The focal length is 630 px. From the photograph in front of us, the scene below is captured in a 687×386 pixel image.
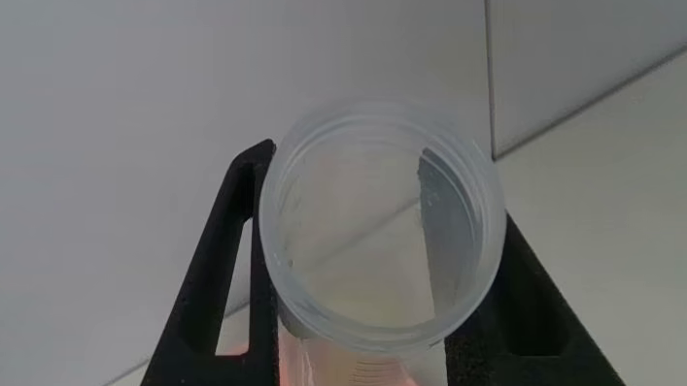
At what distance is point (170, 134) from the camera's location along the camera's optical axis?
0.292m

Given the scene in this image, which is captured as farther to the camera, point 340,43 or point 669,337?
point 669,337

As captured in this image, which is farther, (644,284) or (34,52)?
(644,284)

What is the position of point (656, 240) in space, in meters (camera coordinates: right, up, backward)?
(0.189, -0.028, -0.394)

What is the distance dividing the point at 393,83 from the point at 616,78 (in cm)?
20.4

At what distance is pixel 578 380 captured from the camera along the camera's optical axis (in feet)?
0.249

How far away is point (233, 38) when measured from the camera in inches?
10.81

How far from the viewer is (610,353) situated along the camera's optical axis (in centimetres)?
36.5

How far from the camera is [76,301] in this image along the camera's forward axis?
33.7 centimetres

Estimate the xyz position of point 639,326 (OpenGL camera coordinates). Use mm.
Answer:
(167, -76, -369)

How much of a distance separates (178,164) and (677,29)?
0.365 meters

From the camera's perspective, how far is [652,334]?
36.6 cm

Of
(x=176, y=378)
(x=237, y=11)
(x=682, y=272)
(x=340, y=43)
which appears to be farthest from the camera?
(x=682, y=272)

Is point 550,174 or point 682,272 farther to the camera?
point 550,174

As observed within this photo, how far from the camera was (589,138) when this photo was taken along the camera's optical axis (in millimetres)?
440

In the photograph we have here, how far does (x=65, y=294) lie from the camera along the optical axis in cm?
32.9

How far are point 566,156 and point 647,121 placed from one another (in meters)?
0.059

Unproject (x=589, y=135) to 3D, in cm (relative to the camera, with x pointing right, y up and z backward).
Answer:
(16.7, 4.0, -44.1)

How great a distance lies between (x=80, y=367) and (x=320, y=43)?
251mm

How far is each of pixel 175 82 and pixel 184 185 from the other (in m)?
0.065

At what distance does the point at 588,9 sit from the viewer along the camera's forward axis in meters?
0.392

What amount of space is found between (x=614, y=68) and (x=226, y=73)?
0.298 metres

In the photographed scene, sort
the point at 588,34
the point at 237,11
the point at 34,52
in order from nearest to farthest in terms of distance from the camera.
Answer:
the point at 34,52, the point at 237,11, the point at 588,34
